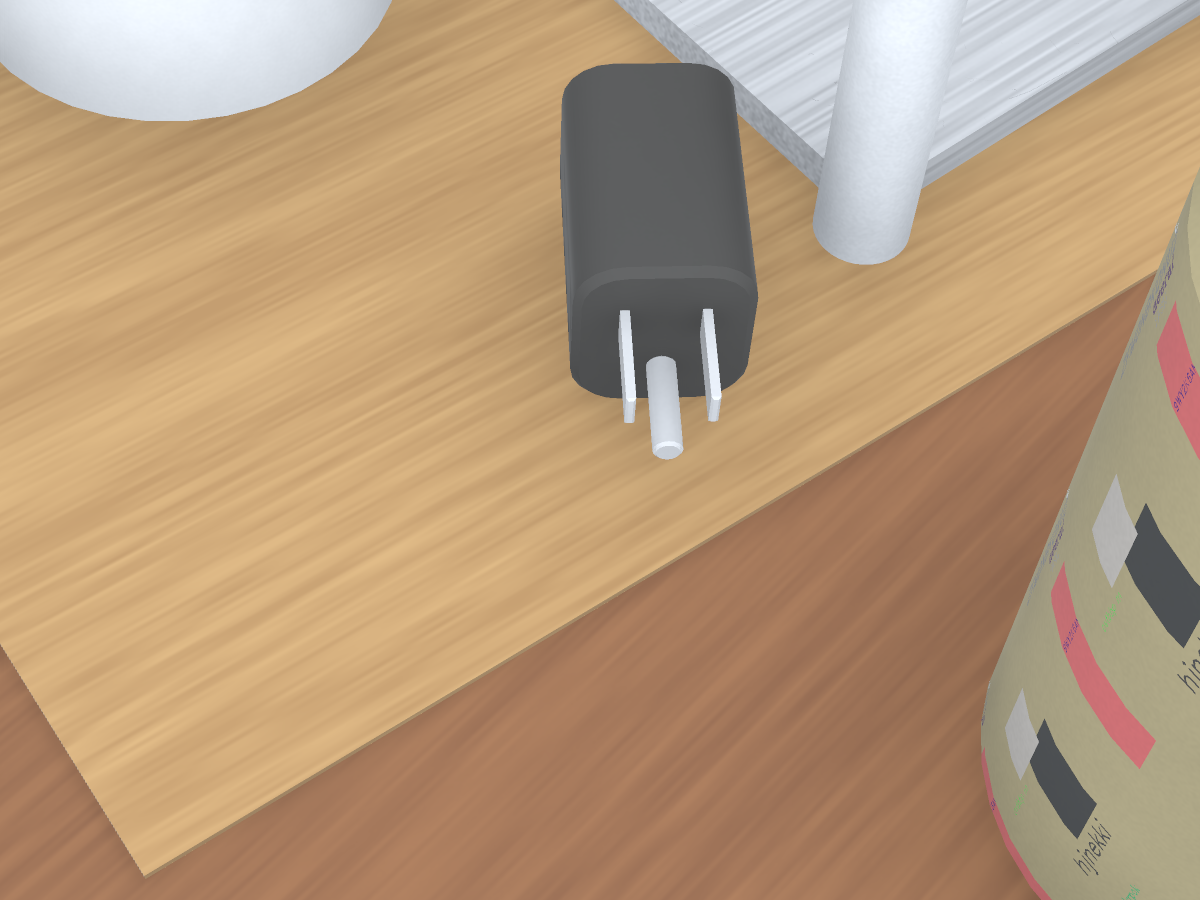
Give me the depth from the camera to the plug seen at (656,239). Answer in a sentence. The plug seen at (656,239) has a depth from the camera of 316 mm.
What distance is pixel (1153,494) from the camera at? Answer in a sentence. The photo places pixel (1153,494) at a depth of 224 mm.
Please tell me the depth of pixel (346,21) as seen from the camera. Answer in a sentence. Pixel (346,21) sits 373 mm from the camera.
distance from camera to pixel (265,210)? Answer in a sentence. The camera's distance to pixel (265,210) comes out to 359 mm.
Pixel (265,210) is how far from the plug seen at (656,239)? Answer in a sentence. A string stretched from the plug seen at (656,239) to pixel (265,210) would measure 80 mm.
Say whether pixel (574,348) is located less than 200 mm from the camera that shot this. no
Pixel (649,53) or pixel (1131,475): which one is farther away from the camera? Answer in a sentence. Between pixel (649,53) and pixel (1131,475), the one lying at greater depth is pixel (649,53).
